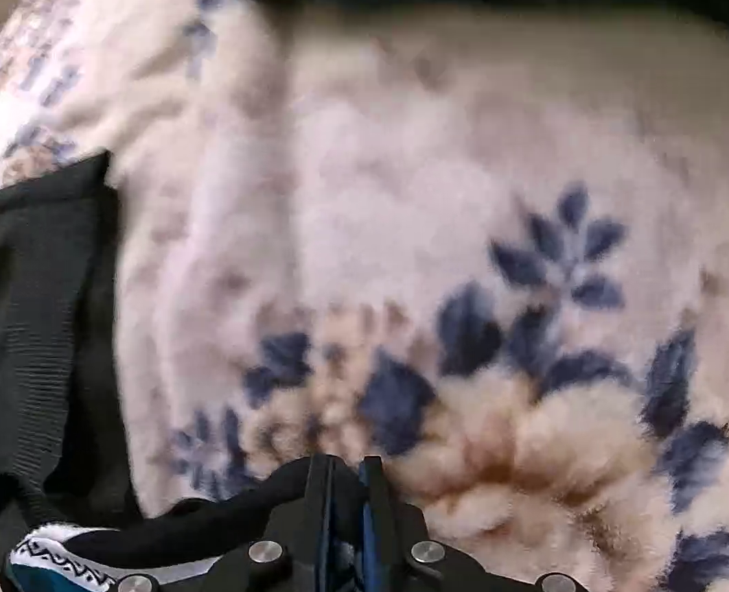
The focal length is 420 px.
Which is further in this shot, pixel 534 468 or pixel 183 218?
pixel 183 218

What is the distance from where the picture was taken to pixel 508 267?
0.12m

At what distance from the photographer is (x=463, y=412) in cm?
12.2

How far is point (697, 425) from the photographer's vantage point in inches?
3.73

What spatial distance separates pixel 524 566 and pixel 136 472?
0.560ft

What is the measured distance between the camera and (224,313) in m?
0.16

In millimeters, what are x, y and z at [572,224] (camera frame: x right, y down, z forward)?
(66, -24, 121)

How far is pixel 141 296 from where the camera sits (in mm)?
178

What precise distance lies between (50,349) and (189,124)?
0.14m

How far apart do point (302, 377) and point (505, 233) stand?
8.4 centimetres

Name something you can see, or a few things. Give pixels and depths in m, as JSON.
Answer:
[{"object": "black knit garment", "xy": [4, 341], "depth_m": 0.184}]

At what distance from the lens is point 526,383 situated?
11.7 centimetres

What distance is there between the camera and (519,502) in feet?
0.36

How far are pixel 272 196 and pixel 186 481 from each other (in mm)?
126

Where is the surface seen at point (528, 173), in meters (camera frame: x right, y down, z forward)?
(0.054, -0.042, 0.128)

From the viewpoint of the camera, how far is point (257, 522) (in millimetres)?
112

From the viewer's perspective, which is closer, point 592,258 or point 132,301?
point 592,258

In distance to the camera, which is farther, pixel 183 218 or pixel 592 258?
pixel 183 218
